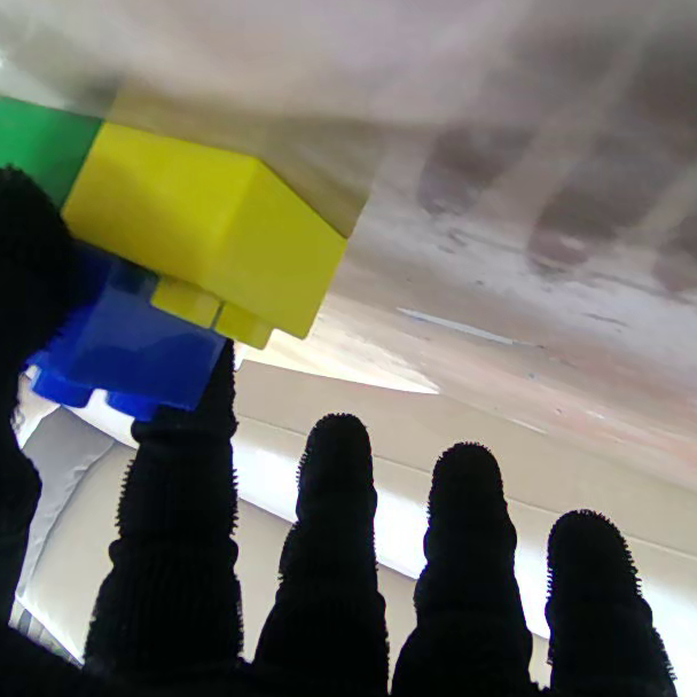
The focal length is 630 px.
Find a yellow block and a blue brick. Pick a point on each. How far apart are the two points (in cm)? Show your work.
Yellow block: at (178, 204), depth ≈ 8.2 cm
Blue brick: at (127, 350), depth ≈ 8.8 cm
Offset in the image plane ≈ 2.1 cm
Depth offset = 8.8 − 8.2 = 0.6 cm
Total distance = √(offset in the image plane² + depth offset²) = √(2.1² + 0.6²) = 2.2 cm
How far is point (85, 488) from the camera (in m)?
0.71
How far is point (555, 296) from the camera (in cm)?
9.1
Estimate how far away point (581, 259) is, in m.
0.07
